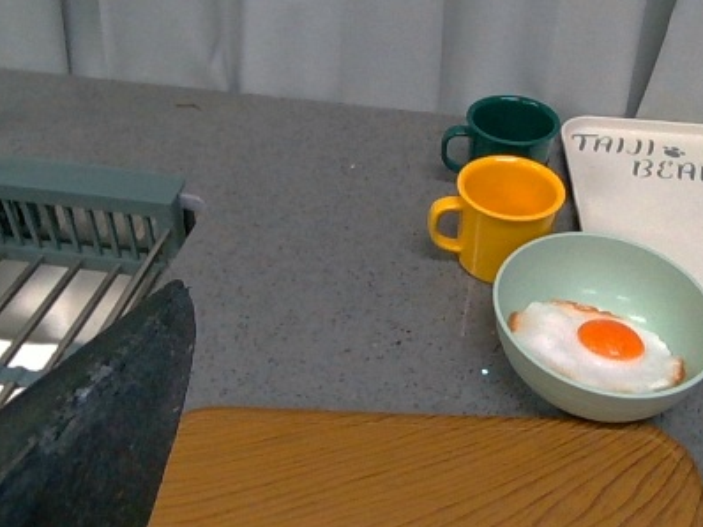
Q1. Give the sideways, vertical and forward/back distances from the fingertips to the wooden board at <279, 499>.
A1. 7.8 cm left; 24.6 cm down; 14.7 cm forward.

